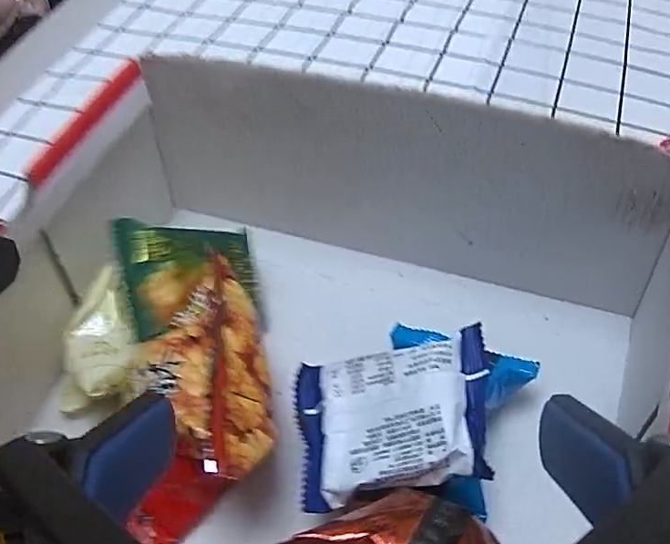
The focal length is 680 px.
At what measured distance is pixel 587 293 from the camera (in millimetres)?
334

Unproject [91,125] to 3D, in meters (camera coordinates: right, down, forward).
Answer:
(-0.117, -0.069, 0.304)

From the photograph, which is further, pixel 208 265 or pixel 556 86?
pixel 556 86

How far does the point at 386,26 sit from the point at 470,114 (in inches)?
11.08

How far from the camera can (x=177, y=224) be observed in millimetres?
400

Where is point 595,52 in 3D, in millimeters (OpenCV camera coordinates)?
(210, -177, 500)

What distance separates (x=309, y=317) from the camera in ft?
1.15

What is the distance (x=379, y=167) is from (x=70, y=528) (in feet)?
0.90

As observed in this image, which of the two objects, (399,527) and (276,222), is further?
(276,222)

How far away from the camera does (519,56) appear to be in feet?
1.64

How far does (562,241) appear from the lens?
0.32 metres

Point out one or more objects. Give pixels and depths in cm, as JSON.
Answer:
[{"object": "blue-and-white packet", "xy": [394, 407], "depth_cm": 25.9}, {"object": "orange bag", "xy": [219, 371], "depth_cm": 25.2}]

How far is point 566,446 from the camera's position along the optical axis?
11.9 centimetres

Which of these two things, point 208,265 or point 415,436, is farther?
point 208,265

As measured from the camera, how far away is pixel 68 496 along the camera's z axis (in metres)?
0.08

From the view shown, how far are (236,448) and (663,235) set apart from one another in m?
0.21

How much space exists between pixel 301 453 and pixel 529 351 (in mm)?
123

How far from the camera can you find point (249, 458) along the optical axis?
9.49 inches
